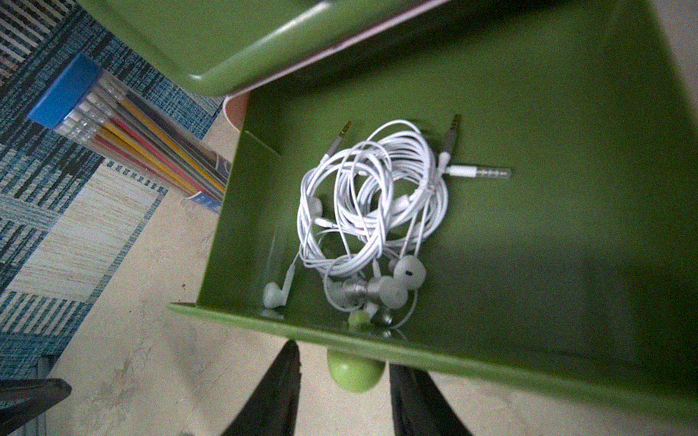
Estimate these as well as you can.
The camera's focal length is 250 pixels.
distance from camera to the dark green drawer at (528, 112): 12 cm
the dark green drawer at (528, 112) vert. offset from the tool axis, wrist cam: 8 cm up
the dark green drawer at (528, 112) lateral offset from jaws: 9 cm right
